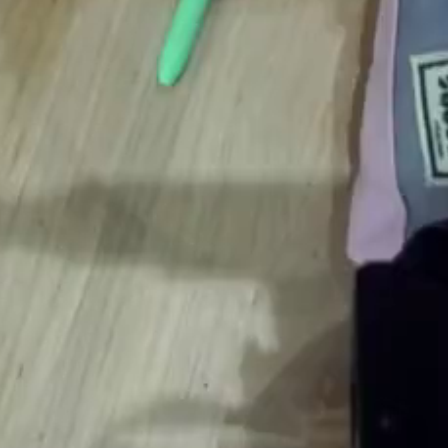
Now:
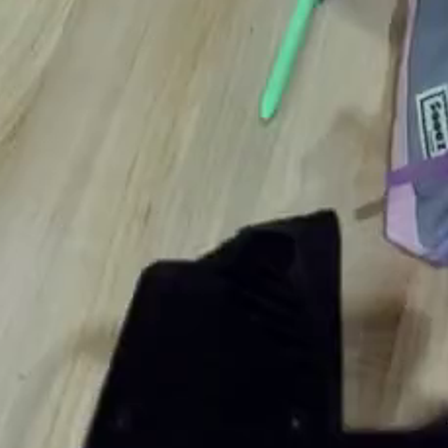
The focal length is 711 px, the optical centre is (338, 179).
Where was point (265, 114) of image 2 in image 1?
[166, 74]
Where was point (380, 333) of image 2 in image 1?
[335, 413]
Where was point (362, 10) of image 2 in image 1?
out of view
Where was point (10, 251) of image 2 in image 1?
out of view
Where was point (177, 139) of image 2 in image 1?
[26, 111]
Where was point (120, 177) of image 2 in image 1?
out of view
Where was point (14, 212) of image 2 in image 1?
out of view
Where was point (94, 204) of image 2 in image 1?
out of view
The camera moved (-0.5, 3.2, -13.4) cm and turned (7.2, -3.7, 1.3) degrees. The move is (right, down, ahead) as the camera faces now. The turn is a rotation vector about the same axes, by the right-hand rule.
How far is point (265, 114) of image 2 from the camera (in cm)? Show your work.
Same point in image 1: (166, 74)
Lens distortion: small
Without the rotation = (166, 74) rotated by (-7.2, 3.7, -1.3) degrees = (214, 168)
Disparity in y = 168 − 114 = 54 px
Pixels from centre = 168 − 179 = -11 px
Depth = (focal length × move down − pixels from centre × move ahead) / disparity = (711 × 3.2 − (-11) × (-13.4)) / 54 = (2275.2 − 147.4) / 54 = 2127.8 / 54 = 39.4 cm
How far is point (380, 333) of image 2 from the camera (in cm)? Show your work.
Same point in image 1: (335, 413)
Lens distortion: small
Without the rotation = (335, 413) rotated by (-7.2, 3.7, -1.3) degrees = (389, 517)
Disparity in y = 517 − 333 = 184 px
Pixels from centre = 517 − 179 = 338 px
Depth = (focal length × move down − pixels from centre × move ahead) / disparity = (711 × 3.2 − 338 × (-13.4)) / 184 = (2275.2 − (-4529.2)) / 184 = 6804.4 / 184 = 37.0 cm
